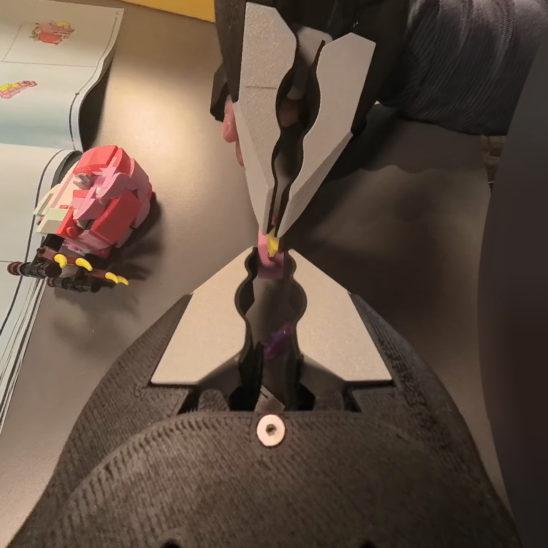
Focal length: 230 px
Input: Depth estimate for the surface at (356, 24), please.
Output: 4.4 in
Input: In three-dimensional space, how far apart are the surface at (356, 24) and the surface at (341, 134)?
Output: 2.0 in
Input: Where along the depth axis is the surface at (30, 422), counting from the camera?
Output: 4.9 in
Input: what is distance of the surface at (213, 233) to the camera
Output: 6.7 in
